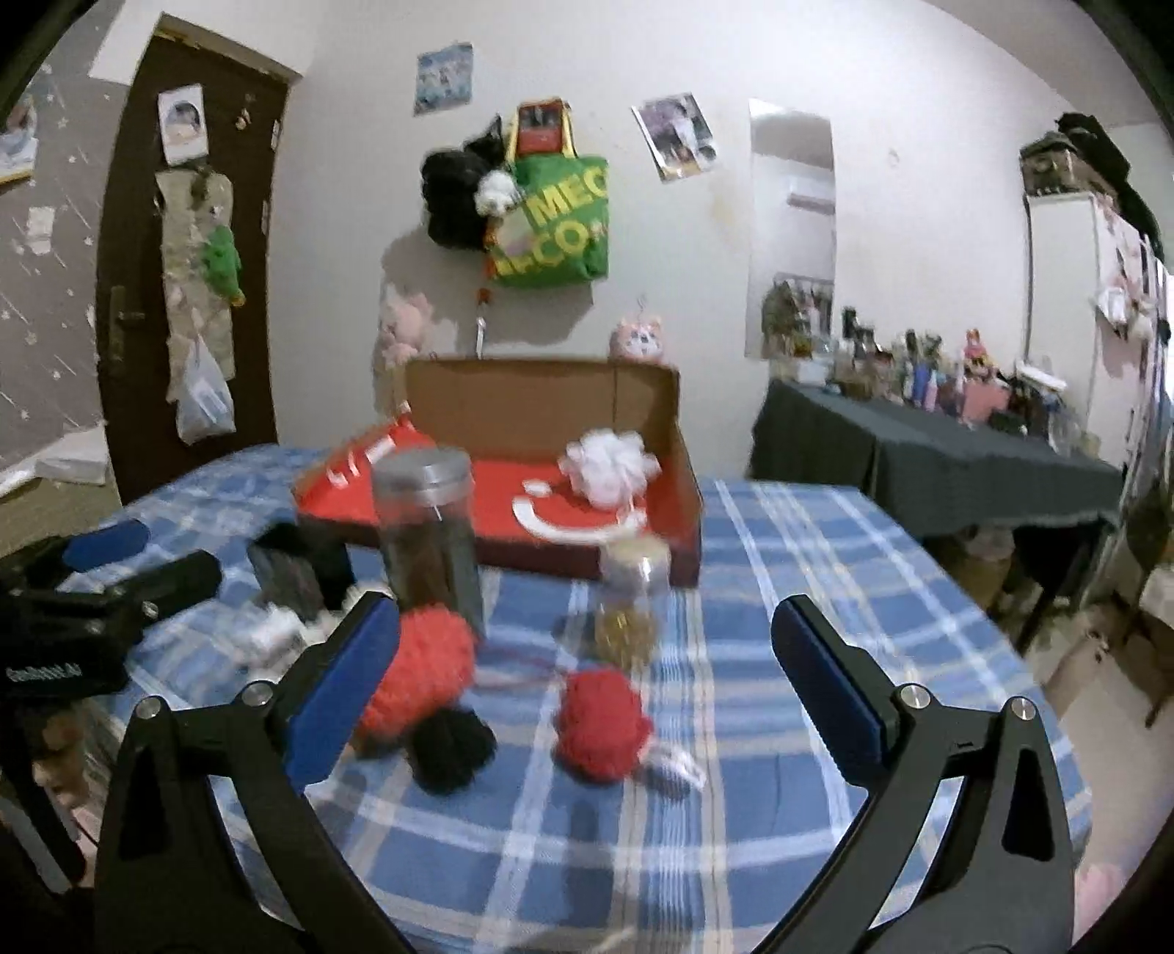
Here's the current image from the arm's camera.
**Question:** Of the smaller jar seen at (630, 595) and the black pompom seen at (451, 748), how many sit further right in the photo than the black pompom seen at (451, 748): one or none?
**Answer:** one

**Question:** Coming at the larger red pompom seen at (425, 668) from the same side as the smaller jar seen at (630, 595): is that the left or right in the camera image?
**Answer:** right

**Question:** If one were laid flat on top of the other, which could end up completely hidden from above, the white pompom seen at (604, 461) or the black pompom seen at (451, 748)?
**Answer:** the black pompom

